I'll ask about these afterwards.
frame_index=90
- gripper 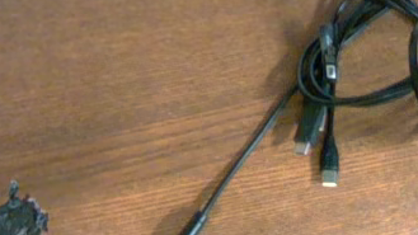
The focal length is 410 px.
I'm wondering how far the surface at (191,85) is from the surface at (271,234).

9.8 cm

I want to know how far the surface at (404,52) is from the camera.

25.3 cm

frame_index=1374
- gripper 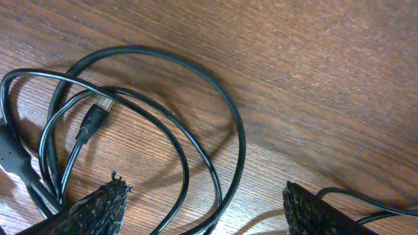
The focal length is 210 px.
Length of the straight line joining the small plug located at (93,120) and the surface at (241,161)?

8.8 cm

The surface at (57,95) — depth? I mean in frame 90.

25.9 cm

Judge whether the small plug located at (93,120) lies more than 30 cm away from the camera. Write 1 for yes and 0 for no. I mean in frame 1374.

0

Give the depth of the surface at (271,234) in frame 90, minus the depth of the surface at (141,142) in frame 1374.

9.8 cm

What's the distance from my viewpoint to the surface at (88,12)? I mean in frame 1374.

11.1 cm

